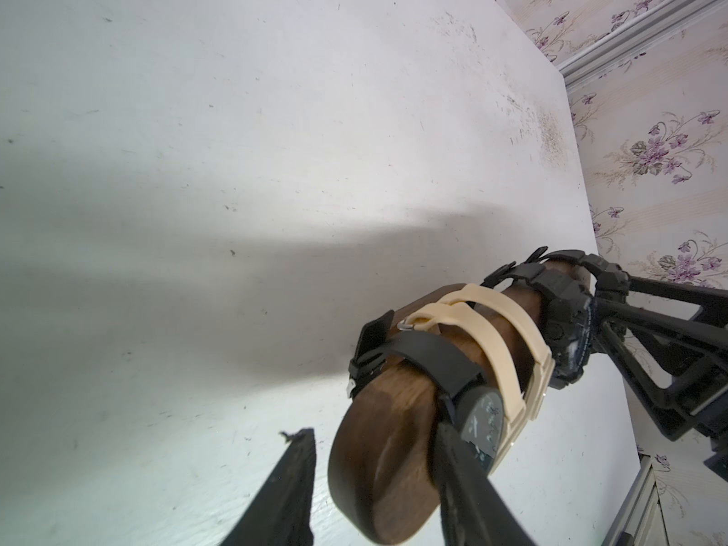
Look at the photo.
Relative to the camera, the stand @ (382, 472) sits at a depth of 91 millimeters.
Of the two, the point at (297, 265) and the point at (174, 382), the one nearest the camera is the point at (174, 382).
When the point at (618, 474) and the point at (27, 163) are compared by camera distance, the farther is the point at (618, 474).
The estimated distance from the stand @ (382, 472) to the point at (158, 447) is 98 millimeters.
